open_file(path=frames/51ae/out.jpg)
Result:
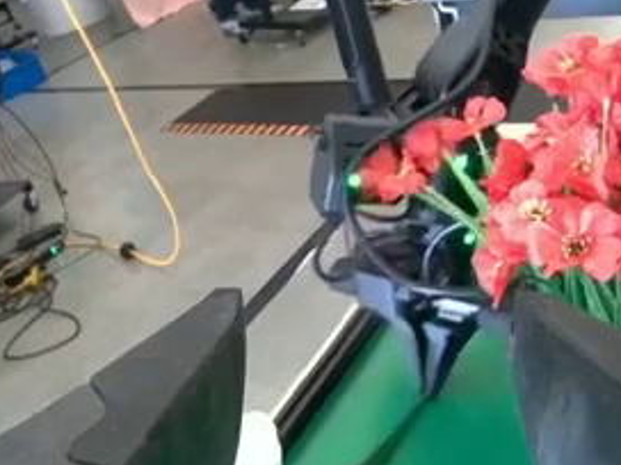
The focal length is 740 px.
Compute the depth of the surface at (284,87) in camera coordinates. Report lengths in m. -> In camera coordinates, the surface at (284,87) has a depth of 3.95 meters.
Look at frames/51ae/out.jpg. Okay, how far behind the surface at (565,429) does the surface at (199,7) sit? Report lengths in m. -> Subtracting the depth of the surface at (565,429) from that of the surface at (199,7) gives 5.90 meters.
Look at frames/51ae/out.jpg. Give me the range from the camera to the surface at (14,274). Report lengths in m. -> Seen from the camera, the surface at (14,274) lies at a depth of 2.94 meters.
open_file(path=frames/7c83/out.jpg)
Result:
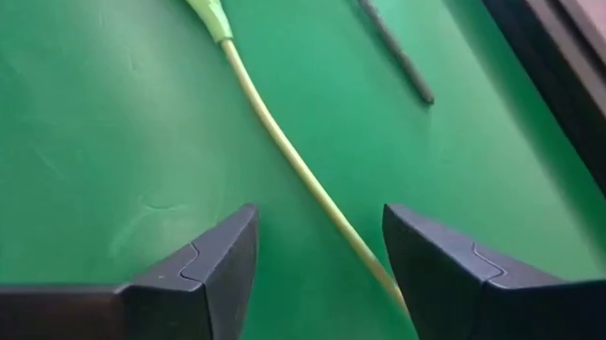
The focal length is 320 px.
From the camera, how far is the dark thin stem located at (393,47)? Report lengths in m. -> Measured from the camera, the dark thin stem located at (393,47) is 0.14 meters away.
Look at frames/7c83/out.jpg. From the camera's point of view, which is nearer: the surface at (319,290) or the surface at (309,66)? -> Between the surface at (319,290) and the surface at (309,66), the lens is nearest to the surface at (319,290).
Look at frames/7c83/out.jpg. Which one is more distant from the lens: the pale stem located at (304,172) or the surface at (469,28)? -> Looking at the pale stem located at (304,172) and the surface at (469,28), the one further back is the surface at (469,28).
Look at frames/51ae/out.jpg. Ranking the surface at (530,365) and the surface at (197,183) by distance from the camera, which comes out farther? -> From the camera's viewpoint, the farther of the surface at (530,365) and the surface at (197,183) is the surface at (197,183).
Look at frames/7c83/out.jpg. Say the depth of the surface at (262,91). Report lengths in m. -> The estimated depth of the surface at (262,91) from the camera is 0.13 meters.
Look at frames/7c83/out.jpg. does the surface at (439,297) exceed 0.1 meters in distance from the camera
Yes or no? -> no
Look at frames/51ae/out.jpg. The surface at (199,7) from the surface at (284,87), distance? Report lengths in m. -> The distance from the surface at (199,7) to the surface at (284,87) is 2.43 meters.
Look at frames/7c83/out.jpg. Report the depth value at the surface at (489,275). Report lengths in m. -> The surface at (489,275) lies at roughly 0.06 meters from the camera.
